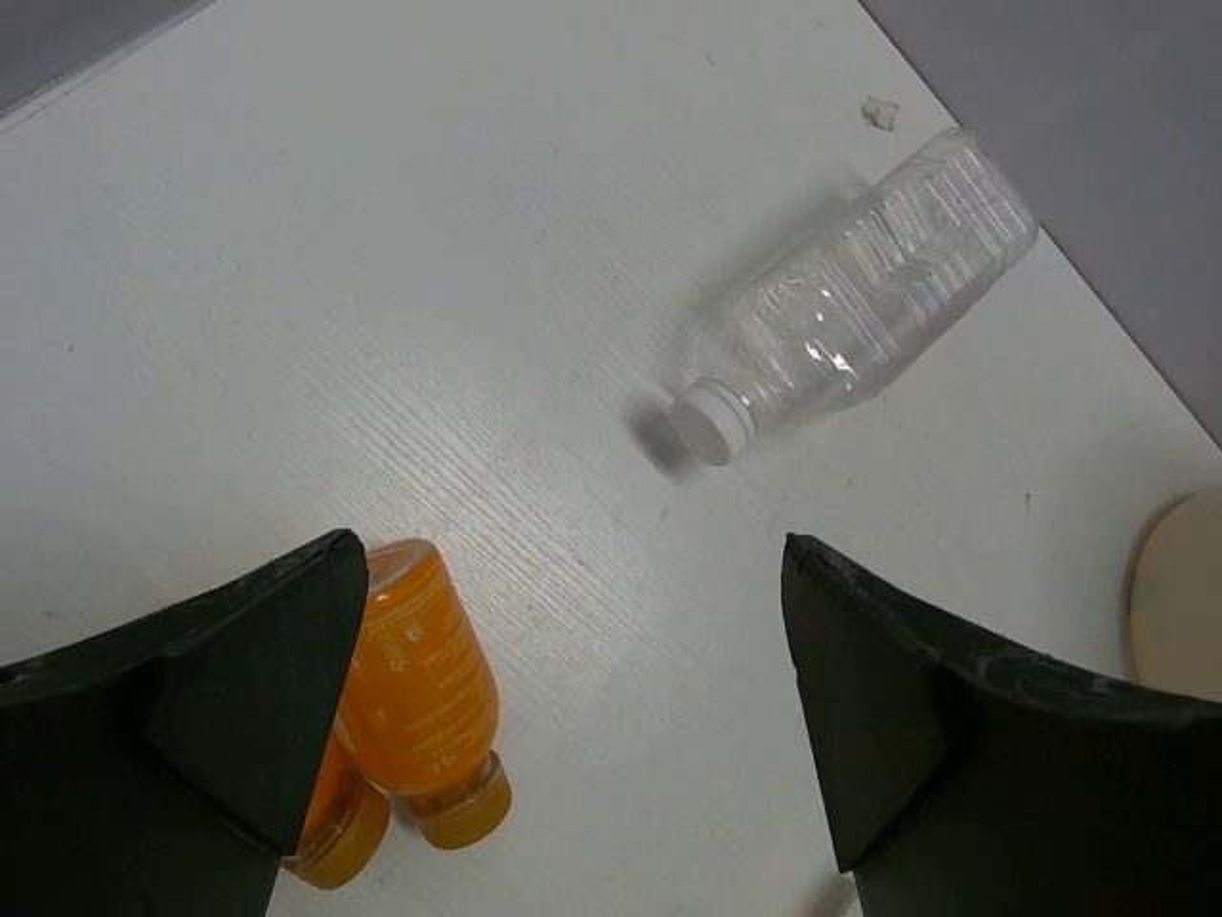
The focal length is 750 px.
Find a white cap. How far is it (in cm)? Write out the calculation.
Position in the image: (711, 419)
Endpoints: (683, 393), (740, 450)
Size in pixels = sqrt((740 - 683)**2 + (450 - 393)**2) = 81 px
Real size ~ 3.7 cm
Distance from the camera = focal length * real size / size in pixels = 750 * 3.7 / 81 = 34.3 cm
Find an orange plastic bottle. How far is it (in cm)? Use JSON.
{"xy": [417, 717], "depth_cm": 27.0}
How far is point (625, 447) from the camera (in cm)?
38.2
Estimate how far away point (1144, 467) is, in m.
0.522
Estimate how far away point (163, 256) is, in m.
0.318
